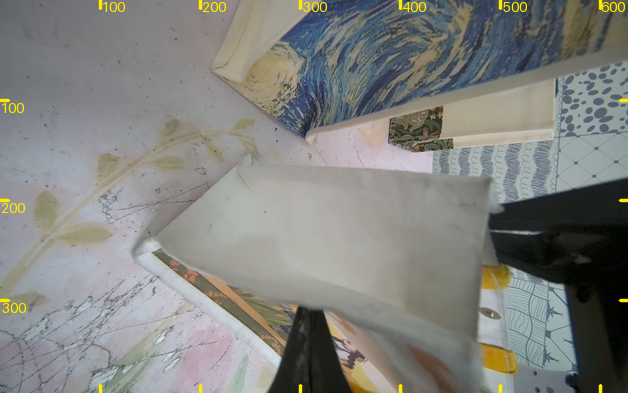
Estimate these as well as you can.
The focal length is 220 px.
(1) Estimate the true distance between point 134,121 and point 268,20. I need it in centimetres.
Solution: 13.7 centimetres.
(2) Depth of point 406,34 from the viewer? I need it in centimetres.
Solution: 18.2 centimetres.
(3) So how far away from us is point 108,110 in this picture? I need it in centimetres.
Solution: 17.5 centimetres.
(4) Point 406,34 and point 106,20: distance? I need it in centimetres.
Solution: 24.0 centimetres.
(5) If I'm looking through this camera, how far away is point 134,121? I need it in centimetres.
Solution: 18.7 centimetres.
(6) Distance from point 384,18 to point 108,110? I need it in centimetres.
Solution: 23.3 centimetres.
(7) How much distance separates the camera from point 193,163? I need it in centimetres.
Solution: 22.0 centimetres.
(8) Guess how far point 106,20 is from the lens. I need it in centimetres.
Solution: 17.2 centimetres.
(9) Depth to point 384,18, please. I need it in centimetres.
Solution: 17.8 centimetres.
